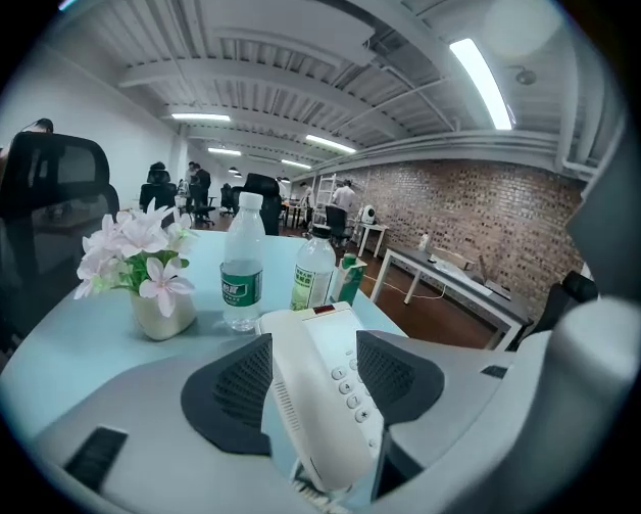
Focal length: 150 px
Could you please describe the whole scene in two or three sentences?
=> A gripper with dark pads is positioned around a white telephone on a light blue table, with a pot of pale pink flowers and some bottles nearby. Behind the table is an open office with desks, dark chairs and a few people. There is a brick wall on the right and bright strip lights on the white ceiling.
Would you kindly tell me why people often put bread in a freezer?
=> Freezing bread slows mould and staling, so it keeps for longer.
How far does the surface at (280, 165) lie from the point of view of this shot in m? Roughly is fine.
=> 5.0 metres
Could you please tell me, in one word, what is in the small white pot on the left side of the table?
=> Flowers
depth of the surface at (239, 329)
Give it in m. Roughly is fine.
=> 0.2 metres
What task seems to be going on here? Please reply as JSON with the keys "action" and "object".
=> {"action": "grasping", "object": "telephone handset"}
